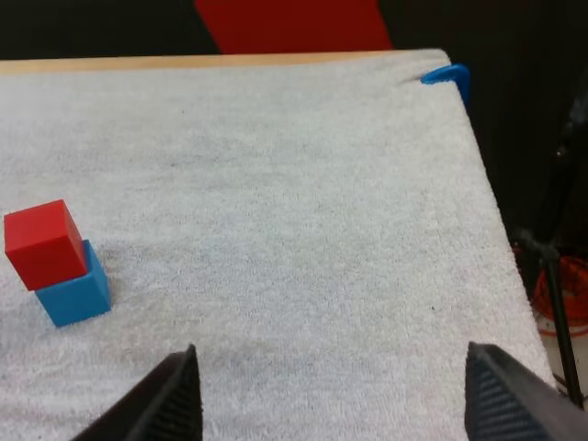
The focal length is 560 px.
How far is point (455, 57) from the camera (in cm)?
101.2
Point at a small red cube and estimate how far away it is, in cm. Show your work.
Pixel: (43, 248)
Edges: (33, 208), (54, 283)
Size in the image = sqrt((54 - 33)^2 + (283 - 208)^2) = 78 px
Physical size ≈ 5.2 cm
Depth = focal length * physical size / size in the image = 560 * 5.2 / 78 = 37.3 cm
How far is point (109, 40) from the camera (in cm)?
101.5
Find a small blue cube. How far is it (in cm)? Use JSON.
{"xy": [72, 300], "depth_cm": 39.2}
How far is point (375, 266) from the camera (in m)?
0.433
